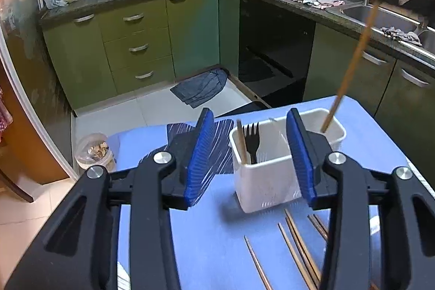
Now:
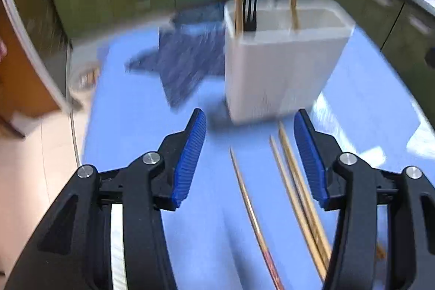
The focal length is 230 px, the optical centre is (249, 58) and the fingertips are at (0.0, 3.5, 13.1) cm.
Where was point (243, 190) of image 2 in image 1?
[259, 269]
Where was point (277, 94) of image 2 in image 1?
[282, 188]
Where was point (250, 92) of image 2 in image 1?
[257, 184]
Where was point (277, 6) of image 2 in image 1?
[277, 118]
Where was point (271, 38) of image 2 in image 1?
[272, 160]
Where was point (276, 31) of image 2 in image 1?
[277, 143]
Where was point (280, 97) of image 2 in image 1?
[285, 191]
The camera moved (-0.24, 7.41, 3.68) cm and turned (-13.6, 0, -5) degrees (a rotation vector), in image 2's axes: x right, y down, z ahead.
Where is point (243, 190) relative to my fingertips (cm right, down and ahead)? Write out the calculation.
Same point in image 1: (259, 269)
Lens distortion: too large to triangulate
Depth ≈ 24.7 cm
Right of the camera ≈ -0.7 cm
Down from the camera ≈ 16.0 cm
Offset = (right, down, depth) − fingertips = (-0.7, 16.0, 24.7) − (0.0, 3.5, 13.1) = (-0.7, 12.5, 11.6) cm
Would closing now pinch that exact spot? no
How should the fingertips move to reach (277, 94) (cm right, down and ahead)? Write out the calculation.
Same point in image 1: (282, 188)
Lens distortion: too large to triangulate
Depth ≈ 29.0 cm
Right of the camera = (x − centre x) × depth ÷ focal length = (277 − 249) × 29.0 ÷ 230 = 3.5 cm
Down from the camera = (y − centre y) × depth ÷ focal length = (94 − 58) × 29.0 ÷ 230 = 4.5 cm
Offset = (right, down, depth) − fingertips = (3.5, 4.5, 29.0) − (0.0, 3.5, 13.1) = (3.5, 1.0, 15.9) cm
Would closing now pinch that exact spot? no
